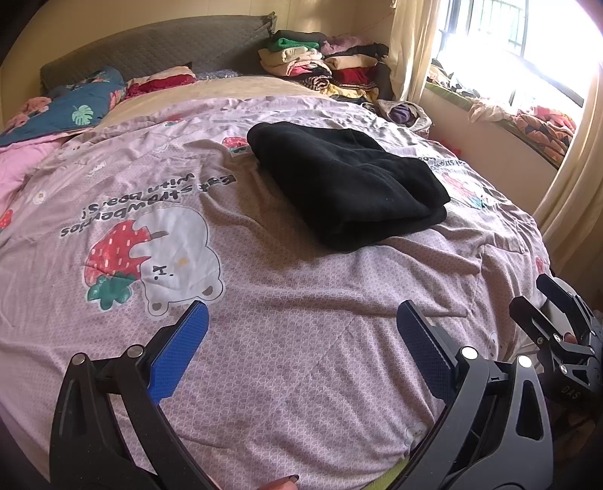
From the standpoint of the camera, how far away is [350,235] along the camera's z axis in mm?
221

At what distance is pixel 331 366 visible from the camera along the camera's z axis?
14.2cm

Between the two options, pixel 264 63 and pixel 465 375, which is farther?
pixel 264 63

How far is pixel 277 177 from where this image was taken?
27.2 centimetres

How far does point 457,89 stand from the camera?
1261 mm

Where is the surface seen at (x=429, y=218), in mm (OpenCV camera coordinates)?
(162, -28, 260)

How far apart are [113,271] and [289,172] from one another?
0.212 m

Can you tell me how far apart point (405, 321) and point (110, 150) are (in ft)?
1.822

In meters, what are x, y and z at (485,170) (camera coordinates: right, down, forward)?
(1.306, -0.492, 1.200)

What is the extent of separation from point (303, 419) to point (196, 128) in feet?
1.752

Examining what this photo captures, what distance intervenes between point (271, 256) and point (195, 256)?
7.0cm

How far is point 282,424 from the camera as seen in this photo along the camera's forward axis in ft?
0.357

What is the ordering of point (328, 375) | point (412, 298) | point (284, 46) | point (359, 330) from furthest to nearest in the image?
point (284, 46), point (412, 298), point (359, 330), point (328, 375)

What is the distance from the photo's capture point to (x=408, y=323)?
94 mm

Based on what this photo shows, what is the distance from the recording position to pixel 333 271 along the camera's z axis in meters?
0.197

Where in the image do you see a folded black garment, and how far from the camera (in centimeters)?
(347, 189), 20.1 centimeters

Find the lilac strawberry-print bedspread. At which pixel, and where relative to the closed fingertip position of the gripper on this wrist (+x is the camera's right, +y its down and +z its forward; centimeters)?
[264, 339], offset (-2.5, 3.4, 1.8)

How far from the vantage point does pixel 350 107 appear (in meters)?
0.705

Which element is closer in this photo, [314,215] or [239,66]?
[314,215]
